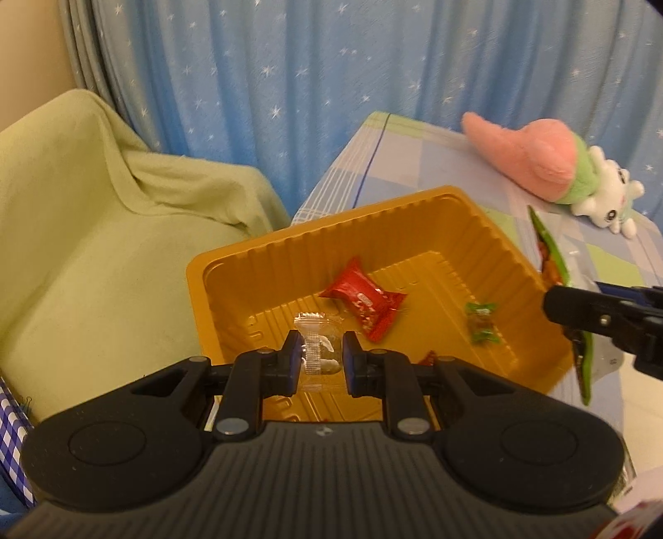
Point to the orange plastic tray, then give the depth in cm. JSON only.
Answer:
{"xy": [489, 231], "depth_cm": 26.0}

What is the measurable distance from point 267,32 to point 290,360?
2.318ft

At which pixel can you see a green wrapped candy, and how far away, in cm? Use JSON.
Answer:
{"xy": [480, 324], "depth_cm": 25.3}

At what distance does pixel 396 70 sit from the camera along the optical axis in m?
0.547

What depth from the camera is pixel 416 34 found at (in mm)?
470

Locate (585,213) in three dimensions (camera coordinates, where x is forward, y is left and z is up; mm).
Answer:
(374, -435, 83)

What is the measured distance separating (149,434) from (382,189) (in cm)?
38.7

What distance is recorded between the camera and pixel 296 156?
0.799 meters

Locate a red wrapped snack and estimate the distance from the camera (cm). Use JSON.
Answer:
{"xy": [365, 304], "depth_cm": 24.8}

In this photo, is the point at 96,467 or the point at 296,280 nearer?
the point at 96,467

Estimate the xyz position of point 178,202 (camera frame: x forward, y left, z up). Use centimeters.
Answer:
(83.9, 43.3, 17.9)

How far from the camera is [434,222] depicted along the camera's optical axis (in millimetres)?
301

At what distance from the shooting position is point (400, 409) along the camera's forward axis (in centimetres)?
6.6

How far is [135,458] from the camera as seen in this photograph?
0.142ft

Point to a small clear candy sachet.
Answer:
[316,346]

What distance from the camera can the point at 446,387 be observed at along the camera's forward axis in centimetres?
7.9

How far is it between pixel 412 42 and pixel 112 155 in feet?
2.919

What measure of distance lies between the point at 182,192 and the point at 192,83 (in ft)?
1.055

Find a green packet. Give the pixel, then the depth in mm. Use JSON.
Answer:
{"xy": [551, 253], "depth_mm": 131}

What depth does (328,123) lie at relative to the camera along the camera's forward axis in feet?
2.320

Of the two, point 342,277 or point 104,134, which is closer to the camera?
point 342,277

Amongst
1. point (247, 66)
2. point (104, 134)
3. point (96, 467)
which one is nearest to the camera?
point (96, 467)
